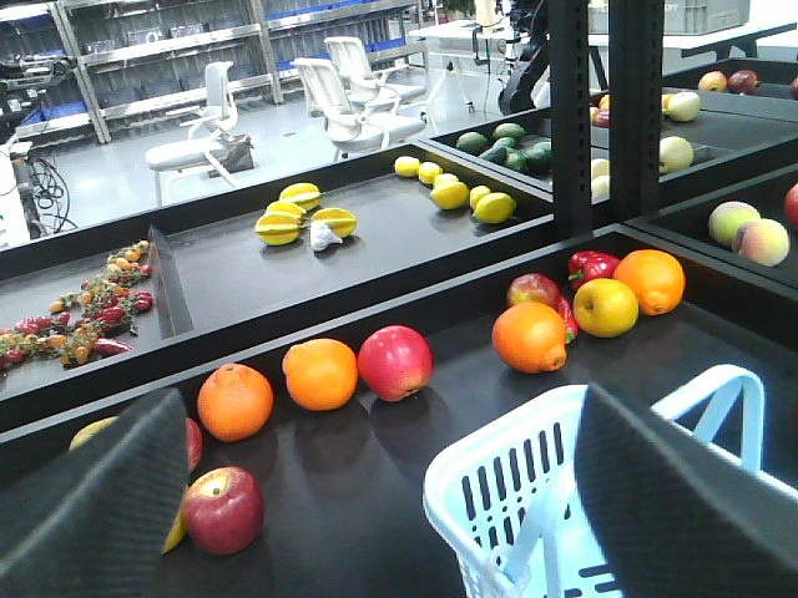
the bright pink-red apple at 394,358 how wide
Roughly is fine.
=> around 9 cm
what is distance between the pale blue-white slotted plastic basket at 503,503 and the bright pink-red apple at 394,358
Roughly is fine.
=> around 26 cm
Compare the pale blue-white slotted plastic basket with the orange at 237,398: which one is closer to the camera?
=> the pale blue-white slotted plastic basket
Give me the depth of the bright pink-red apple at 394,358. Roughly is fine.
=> around 75 cm
